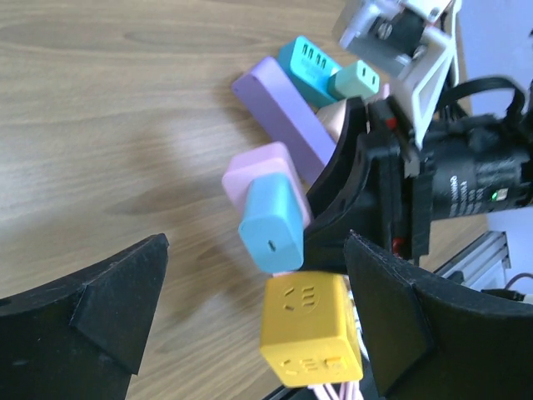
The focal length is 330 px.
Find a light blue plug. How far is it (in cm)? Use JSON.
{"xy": [271, 228], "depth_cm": 16.7}
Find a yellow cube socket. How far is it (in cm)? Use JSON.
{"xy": [310, 346], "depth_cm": 20.4}
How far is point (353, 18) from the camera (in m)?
0.150
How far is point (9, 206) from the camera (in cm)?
23.8
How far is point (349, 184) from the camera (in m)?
0.188
